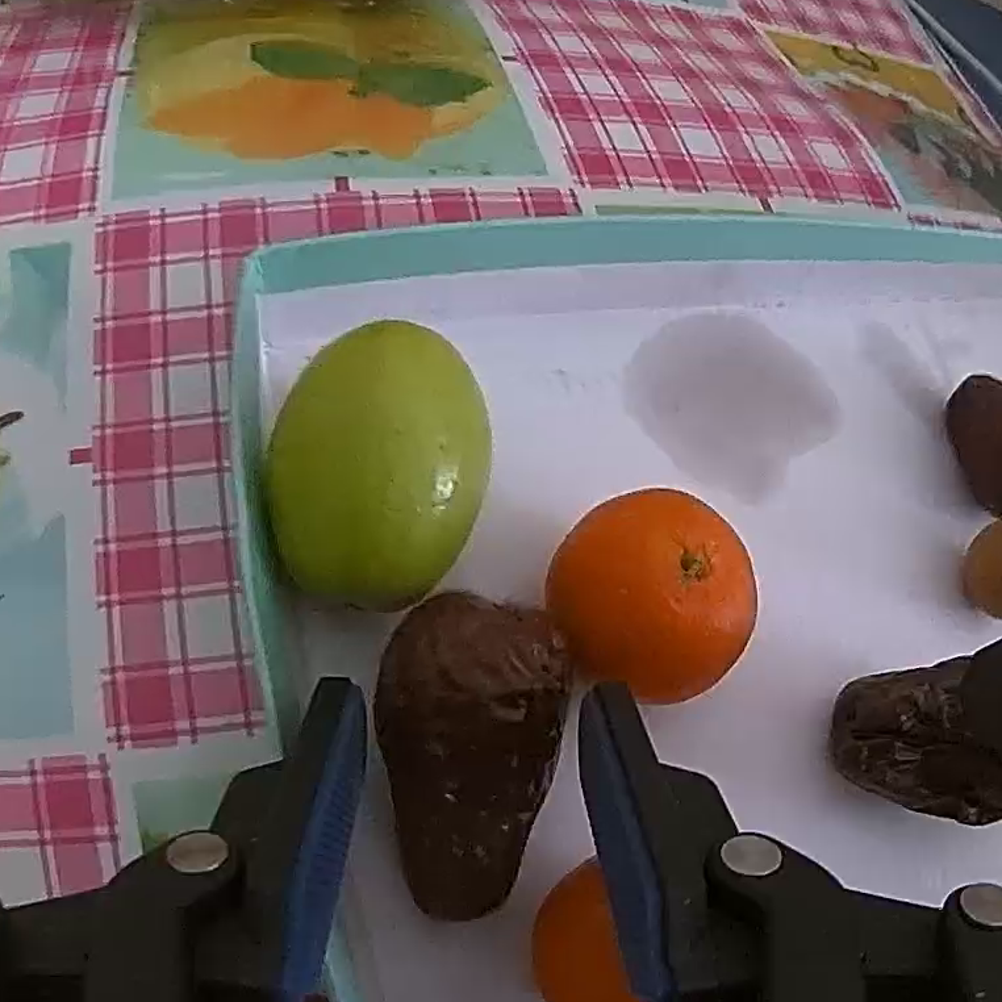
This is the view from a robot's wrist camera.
Query: which way should the dark wrinkled fruit @ 898,746 move sideways to be horizontally centered in the image? one word please.
Result: left
Query: From the camera's view, compared with the white tray @ 855,538, is the green apple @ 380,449 right or left?
Result: left
Query: Does the green apple measure narrower than 2cm? True or false?
Result: False.
